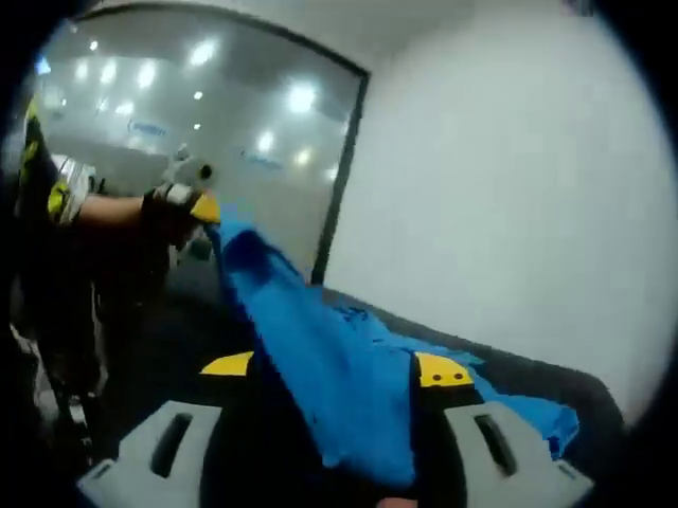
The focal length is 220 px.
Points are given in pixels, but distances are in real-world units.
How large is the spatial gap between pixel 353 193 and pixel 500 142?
2.512 ft

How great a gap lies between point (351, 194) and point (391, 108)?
0.54m

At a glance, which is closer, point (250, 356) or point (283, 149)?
point (250, 356)

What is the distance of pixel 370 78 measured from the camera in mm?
1251

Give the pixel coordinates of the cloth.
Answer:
[318,349]

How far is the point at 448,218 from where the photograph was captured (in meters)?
0.65

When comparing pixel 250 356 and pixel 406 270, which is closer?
pixel 250 356

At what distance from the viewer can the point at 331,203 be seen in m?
1.21

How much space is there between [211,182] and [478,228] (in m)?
0.65

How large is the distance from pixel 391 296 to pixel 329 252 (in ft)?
1.61

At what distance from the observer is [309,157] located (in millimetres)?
1121

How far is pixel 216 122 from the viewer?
0.83 metres

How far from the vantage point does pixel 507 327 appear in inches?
16.61

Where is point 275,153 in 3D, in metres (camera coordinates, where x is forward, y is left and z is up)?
(1.019, 0.313, 0.498)

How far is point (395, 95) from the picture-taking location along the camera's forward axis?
3.225ft

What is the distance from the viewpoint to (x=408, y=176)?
0.83m

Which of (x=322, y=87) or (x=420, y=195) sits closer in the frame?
(x=420, y=195)

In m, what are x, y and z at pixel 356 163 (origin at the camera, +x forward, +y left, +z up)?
(1.164, -0.099, 0.493)
